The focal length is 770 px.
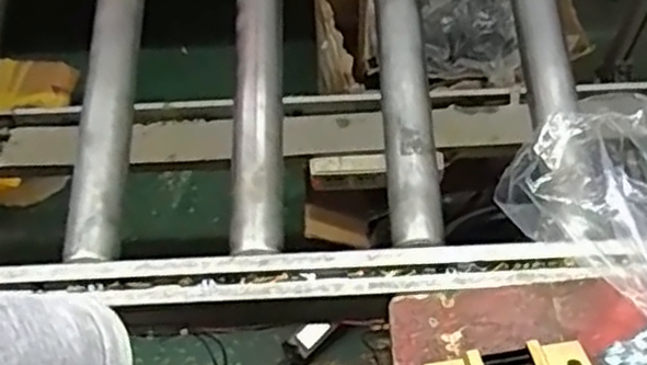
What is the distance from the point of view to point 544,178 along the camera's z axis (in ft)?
1.922

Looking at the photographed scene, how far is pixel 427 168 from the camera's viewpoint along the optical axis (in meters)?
0.724

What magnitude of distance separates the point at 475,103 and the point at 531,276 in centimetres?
43.1

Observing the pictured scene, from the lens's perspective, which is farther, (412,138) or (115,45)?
(115,45)

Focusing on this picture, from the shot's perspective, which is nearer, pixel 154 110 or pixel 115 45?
pixel 115 45

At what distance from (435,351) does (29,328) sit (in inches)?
13.53

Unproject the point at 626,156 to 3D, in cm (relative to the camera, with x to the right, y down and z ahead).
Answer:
(24.0, -2.1, 59.6)

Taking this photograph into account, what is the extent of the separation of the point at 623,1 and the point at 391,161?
1.229m

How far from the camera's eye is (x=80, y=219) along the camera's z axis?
0.702 meters

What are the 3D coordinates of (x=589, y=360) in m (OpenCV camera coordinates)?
(0.204, 0.136, 0.572)

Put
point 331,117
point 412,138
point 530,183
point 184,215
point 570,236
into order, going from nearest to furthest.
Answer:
1. point 530,183
2. point 570,236
3. point 412,138
4. point 331,117
5. point 184,215

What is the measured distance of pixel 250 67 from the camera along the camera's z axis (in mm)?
775

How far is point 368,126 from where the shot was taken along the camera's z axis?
1.015 metres

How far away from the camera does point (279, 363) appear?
4.448 ft

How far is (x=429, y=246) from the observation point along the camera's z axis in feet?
2.230

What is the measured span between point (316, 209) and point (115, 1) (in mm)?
414

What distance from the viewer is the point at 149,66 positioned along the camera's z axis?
1625mm

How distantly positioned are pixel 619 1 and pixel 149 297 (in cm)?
143.5

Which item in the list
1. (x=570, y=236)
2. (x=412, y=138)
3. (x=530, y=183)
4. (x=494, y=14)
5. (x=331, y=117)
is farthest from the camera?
(x=494, y=14)

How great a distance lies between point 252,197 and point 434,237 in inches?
6.72

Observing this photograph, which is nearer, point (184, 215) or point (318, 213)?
point (318, 213)

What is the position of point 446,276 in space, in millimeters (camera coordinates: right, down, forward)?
(106, 81, 655)

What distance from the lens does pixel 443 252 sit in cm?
67.2
